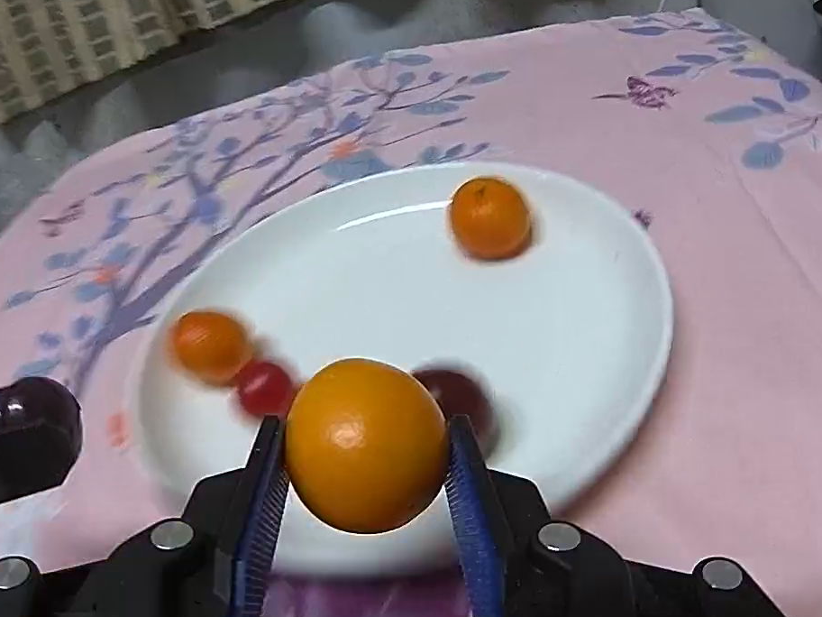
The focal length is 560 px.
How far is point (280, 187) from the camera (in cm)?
45.3
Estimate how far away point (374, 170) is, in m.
0.42
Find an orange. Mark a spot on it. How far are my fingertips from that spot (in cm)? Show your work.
Where the fingertips would meet: pixel (372, 445), depth ≈ 12.9 cm
Orange: pixel (366, 448), depth ≈ 10.2 cm
Ahead = object depth − fingertip depth = 10.2 − 12.9 = -2.7 cm
Right of the fingertips ≈ -0.1 cm
Down from the fingertips ≈ -0.7 cm
Total distance = √(ahead² + right² + down²) = √((-2.7)² + (-0.1)² + (-0.7)²) = 2.8 cm
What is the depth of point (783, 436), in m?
0.16
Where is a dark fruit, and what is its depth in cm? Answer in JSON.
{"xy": [456, 391], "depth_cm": 18.8}
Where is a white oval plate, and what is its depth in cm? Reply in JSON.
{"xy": [567, 330], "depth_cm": 24.1}
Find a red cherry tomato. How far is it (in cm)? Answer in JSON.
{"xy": [266, 391], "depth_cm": 23.2}
